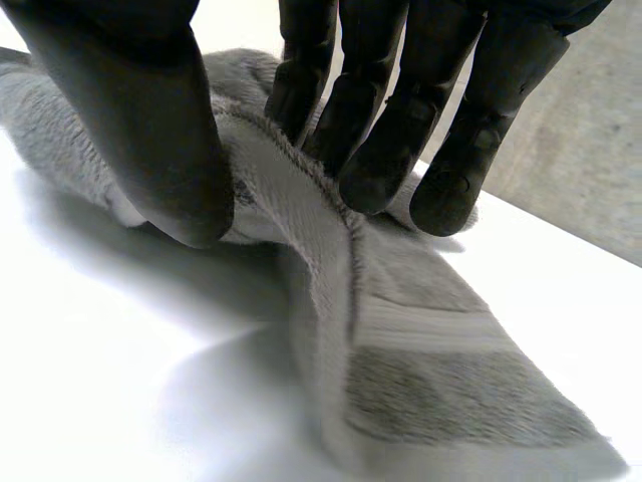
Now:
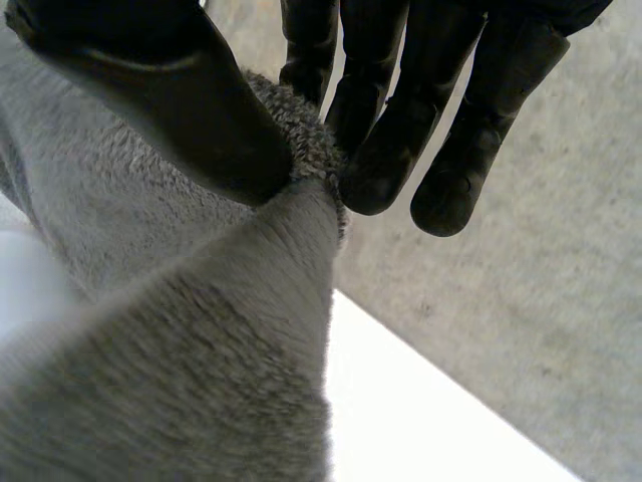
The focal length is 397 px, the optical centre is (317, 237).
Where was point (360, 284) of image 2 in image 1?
[559, 200]
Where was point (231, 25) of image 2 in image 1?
out of view
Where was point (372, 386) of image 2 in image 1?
[634, 313]
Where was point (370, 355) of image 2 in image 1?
[608, 279]
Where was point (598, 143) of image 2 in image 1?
out of view
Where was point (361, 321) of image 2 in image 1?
[572, 243]
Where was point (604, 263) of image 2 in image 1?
out of view
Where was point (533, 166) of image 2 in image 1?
out of view
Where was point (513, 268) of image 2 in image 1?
out of view
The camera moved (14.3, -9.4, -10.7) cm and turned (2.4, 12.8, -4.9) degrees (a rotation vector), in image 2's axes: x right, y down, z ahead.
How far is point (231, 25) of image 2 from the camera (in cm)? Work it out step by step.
In image 1: out of view, so can't triangulate
Depth ≈ 88.5 cm
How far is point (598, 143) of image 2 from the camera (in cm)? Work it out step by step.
In image 1: out of view, so can't triangulate
Depth ≈ 56.0 cm
